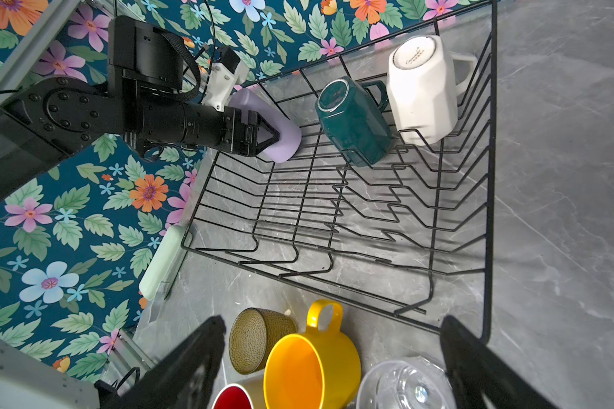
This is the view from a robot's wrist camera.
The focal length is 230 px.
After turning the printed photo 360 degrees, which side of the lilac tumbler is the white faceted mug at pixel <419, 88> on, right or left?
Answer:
Right
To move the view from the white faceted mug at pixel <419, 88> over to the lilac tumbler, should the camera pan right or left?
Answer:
Left
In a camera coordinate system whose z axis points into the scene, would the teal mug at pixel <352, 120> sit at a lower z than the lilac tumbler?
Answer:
Yes
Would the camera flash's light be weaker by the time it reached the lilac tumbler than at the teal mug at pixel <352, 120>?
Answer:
Yes
